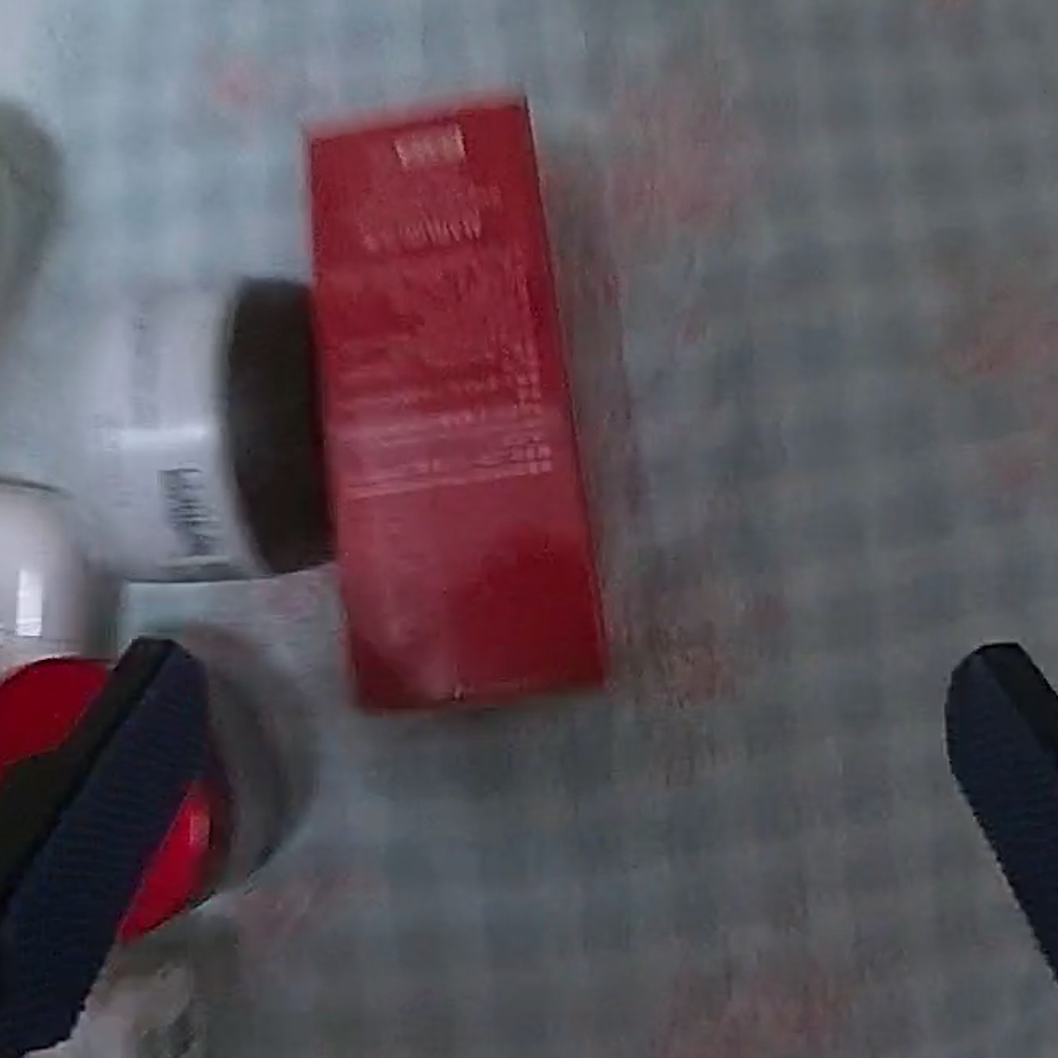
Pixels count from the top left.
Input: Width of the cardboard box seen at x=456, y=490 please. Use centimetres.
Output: Best guess: 3.8 cm.
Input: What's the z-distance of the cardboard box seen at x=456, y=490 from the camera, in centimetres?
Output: 14.6 cm.
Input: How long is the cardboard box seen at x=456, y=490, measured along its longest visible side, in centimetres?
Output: I make the cardboard box seen at x=456, y=490 about 9.4 cm.
